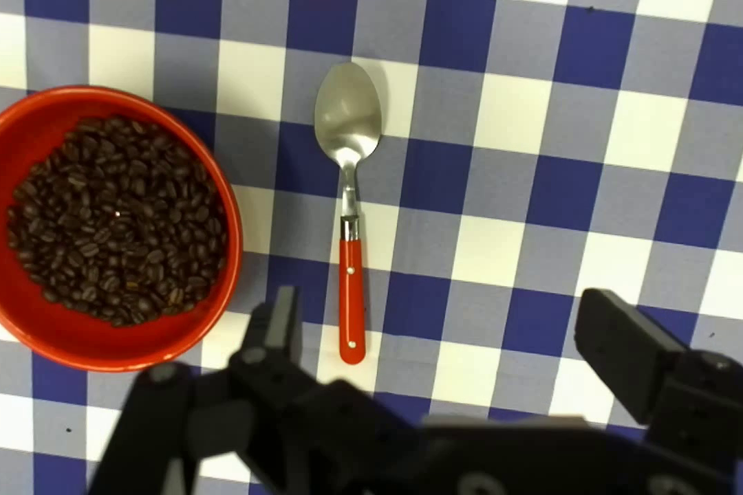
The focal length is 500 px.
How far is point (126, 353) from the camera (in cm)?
30.5
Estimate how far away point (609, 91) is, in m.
0.299
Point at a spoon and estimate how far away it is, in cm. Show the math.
Location: (346, 107)
Endpoints: (348, 62), (348, 363)
Apparent size = 363 - 62 = 301 px
True size ≈ 18.9 cm
Distance = focal length × true size / apparent size = 500 × 18.9 / 301 = 31.4 cm
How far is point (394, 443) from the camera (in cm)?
8.5
